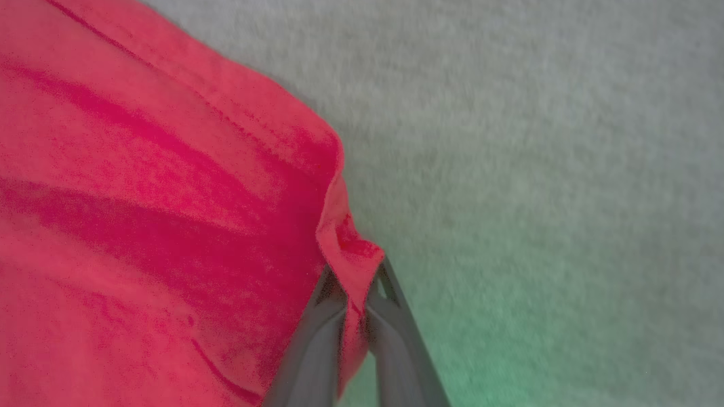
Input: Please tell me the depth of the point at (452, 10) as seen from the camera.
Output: 10.7 centimetres
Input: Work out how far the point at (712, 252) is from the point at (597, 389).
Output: 5.7 centimetres
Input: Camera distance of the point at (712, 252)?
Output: 10.5 centimetres
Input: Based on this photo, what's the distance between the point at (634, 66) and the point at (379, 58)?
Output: 8.3 centimetres
